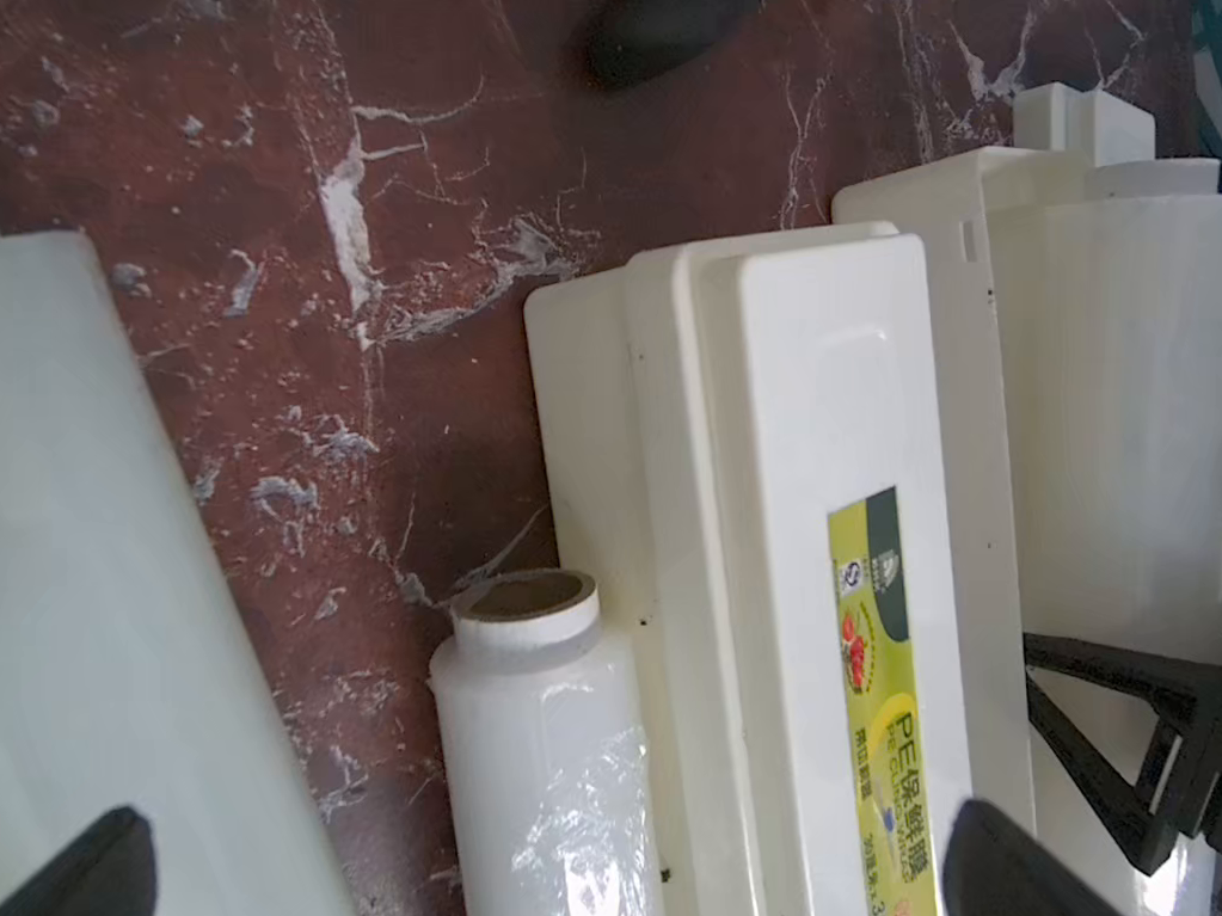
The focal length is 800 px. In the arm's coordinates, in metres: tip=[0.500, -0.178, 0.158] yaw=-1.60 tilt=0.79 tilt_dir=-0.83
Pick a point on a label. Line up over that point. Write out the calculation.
Label: pixel (863, 527)
Spot straight below the gripper: (237, 622)
Error right in the picture ≈ 0.126 m
Error up in the picture ≈ 0.021 m
Picture right, in the arm's axes = (cos(yaw), sin(yaw)) = (cos(-1.60), sin(-1.60)) = (-0.029, -1.000)
Picture up, in the arm's axes = (-sin(yaw), cos(yaw)) = (1.000, -0.029)
Move = error right · picture right + error up · picture up = 0.126 · (-0.029, -1.000) + 0.021 · (1.000, -0.029) = (0.017, -0.127) m
Target = tip + move = (0.500, -0.178) + (0.017, -0.127) = (0.517, -0.305) m
Length of the move = √(0.017² + (-0.127)²) = 0.128 m
Lined up to begin with (within 0.02 m)? 0.128 ≥ 0.02, so no
